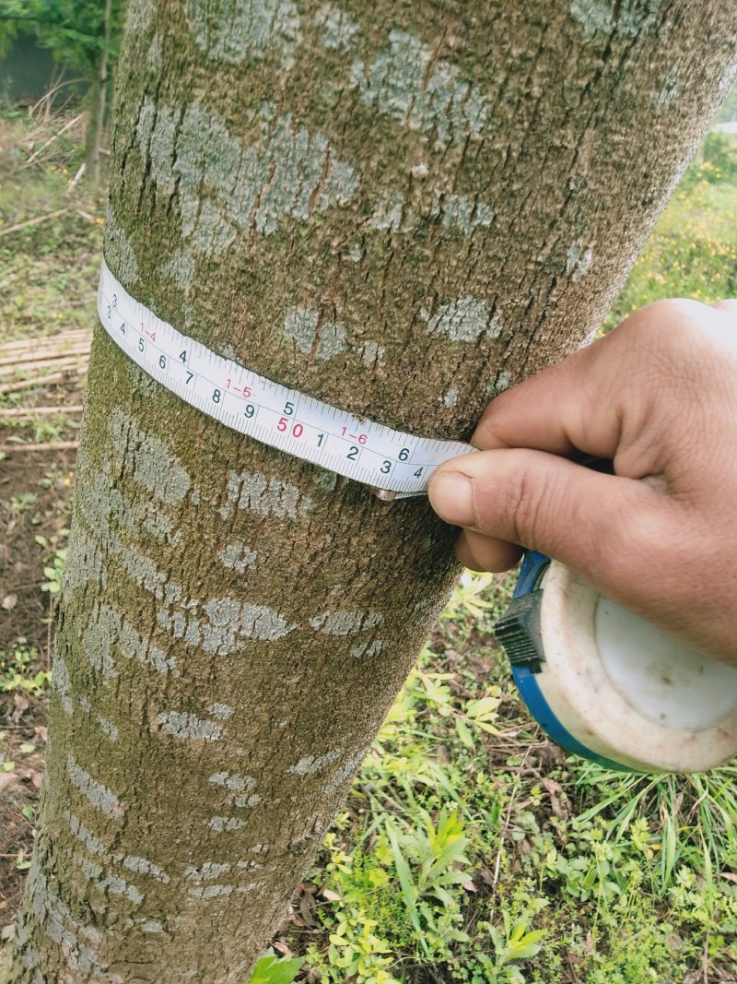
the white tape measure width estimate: 18 millimeters
